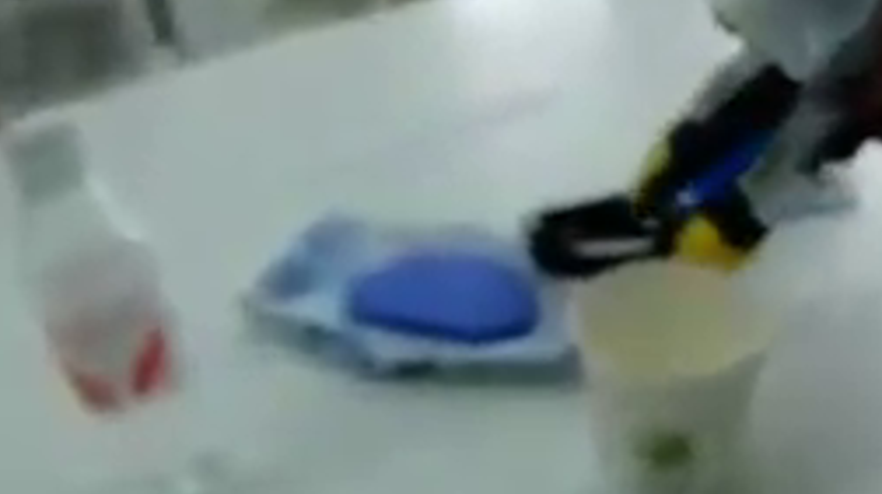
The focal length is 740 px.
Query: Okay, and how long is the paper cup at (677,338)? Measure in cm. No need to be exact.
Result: 9 cm
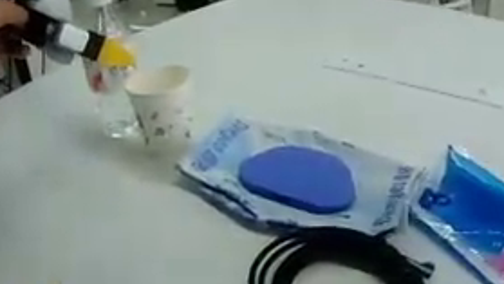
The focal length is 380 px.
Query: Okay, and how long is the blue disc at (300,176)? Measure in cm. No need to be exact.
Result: 11 cm
